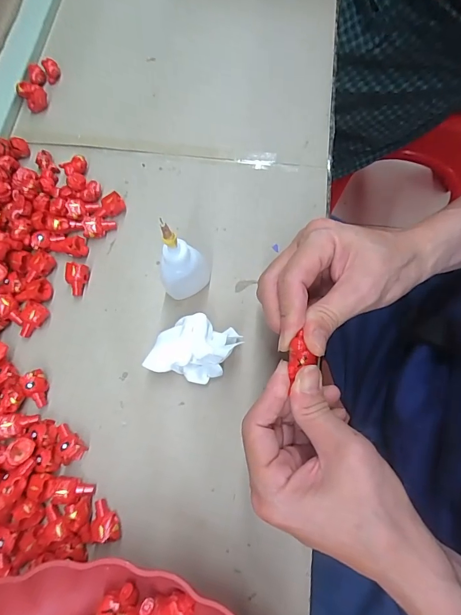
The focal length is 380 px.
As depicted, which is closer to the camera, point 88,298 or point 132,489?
point 132,489

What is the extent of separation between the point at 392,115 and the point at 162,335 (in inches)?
21.96

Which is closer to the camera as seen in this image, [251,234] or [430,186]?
[251,234]

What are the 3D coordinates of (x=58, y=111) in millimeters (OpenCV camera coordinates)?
(-159, -182, 352)

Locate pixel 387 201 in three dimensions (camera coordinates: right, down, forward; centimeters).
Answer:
(46.0, -30.9, 110.0)

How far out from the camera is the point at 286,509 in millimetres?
186

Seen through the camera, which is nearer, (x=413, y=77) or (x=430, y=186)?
(x=413, y=77)

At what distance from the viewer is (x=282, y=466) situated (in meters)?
0.197

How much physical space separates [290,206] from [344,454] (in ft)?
0.665

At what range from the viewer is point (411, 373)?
1.196 ft

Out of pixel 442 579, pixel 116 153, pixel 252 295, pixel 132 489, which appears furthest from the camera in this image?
pixel 116 153

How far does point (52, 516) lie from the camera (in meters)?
0.247

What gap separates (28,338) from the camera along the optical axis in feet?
0.947

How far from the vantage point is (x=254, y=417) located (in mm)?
208

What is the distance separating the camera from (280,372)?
0.217 meters

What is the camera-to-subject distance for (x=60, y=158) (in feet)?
1.107

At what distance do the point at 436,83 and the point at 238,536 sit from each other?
61.4 centimetres

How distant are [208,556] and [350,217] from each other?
41.23 inches

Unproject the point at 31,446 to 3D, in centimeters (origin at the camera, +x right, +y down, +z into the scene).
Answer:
(-13.1, 9.2, 25.3)

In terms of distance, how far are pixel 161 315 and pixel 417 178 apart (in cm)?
102.5

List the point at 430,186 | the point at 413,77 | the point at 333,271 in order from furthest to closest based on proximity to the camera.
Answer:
the point at 430,186 > the point at 413,77 > the point at 333,271

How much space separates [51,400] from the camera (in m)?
0.277

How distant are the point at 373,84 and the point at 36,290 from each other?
1.822ft
